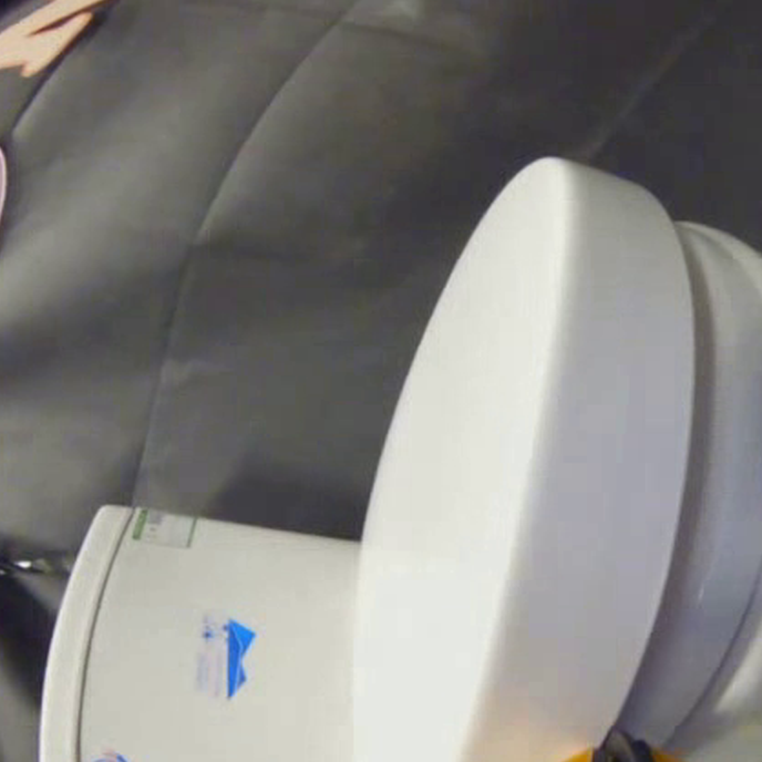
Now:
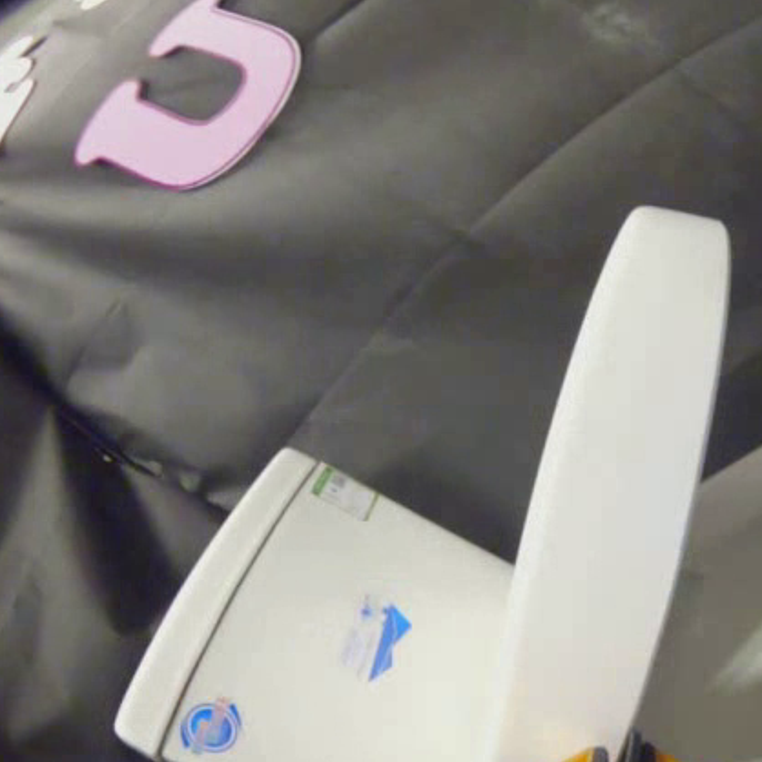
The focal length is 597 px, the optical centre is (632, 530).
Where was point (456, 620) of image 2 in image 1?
[298, 617]
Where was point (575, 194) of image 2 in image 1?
[279, 162]
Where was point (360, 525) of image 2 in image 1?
[184, 554]
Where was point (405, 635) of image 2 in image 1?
[251, 645]
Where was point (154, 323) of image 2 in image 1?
out of view
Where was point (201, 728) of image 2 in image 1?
out of view
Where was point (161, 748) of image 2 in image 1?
out of view
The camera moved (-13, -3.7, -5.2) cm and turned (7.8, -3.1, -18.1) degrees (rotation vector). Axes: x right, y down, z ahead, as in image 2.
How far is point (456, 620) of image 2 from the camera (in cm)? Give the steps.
Same point in image 1: (298, 617)
Lens distortion: too large to triangulate
Estimated depth ≈ 51.8 cm
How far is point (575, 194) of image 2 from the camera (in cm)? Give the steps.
Same point in image 1: (279, 162)
Lens distortion: too large to triangulate
Estimated depth ≈ 53.3 cm
